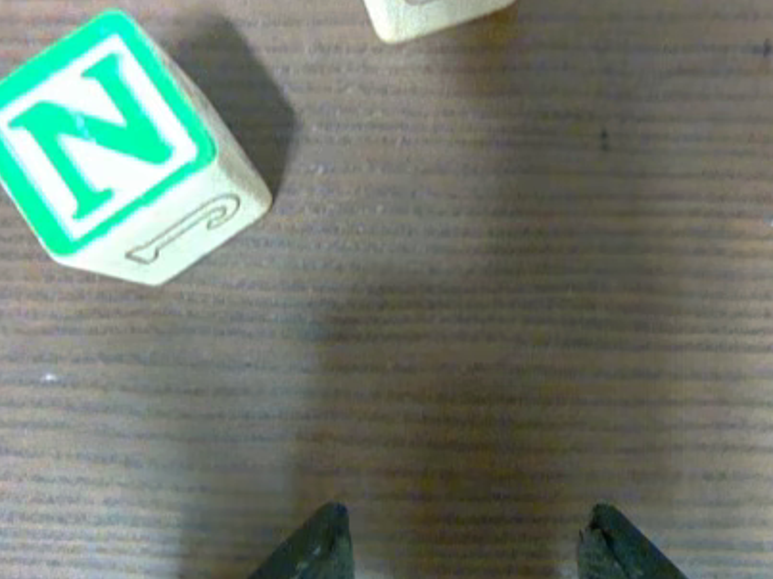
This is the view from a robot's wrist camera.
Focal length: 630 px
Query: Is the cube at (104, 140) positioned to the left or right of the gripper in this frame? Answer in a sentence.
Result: It's left for the cube at (104, 140).
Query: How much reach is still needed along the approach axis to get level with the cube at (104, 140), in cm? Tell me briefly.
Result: 2.3 cm or so.
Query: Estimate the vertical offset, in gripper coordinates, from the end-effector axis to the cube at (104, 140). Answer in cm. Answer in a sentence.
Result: Shift 5.6 cm up.
